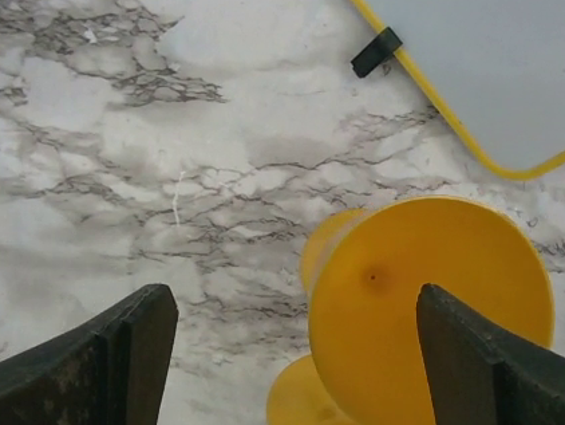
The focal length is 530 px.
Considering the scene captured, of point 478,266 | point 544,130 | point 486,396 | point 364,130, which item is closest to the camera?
point 486,396

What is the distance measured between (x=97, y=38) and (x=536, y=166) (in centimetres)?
27.4

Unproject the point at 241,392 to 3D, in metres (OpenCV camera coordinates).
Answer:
(-0.026, 0.115, 0.334)

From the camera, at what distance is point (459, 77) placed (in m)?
0.290

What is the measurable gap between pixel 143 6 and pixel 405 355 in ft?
0.877

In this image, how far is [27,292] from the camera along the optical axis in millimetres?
334

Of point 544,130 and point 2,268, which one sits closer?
point 544,130

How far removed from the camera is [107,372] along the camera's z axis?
0.103 metres

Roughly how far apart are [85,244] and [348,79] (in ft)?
0.640

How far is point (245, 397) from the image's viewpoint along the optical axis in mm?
334

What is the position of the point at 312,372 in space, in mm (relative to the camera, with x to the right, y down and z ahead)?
(19, 102, 332)

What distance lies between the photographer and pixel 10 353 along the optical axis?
1.097ft

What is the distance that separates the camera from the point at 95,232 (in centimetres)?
33.4

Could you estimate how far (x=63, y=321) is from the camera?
0.334 metres

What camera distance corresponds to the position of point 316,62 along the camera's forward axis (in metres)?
0.333

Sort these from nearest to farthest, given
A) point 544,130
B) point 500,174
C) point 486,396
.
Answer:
point 486,396, point 544,130, point 500,174

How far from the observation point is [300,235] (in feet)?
1.094

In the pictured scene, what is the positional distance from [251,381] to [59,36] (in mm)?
246

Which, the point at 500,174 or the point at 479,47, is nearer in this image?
the point at 479,47

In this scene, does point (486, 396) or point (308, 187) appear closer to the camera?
point (486, 396)

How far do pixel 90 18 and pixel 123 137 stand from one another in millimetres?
76

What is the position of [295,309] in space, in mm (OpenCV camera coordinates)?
(8, 62, 333)

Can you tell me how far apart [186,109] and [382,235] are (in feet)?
0.646
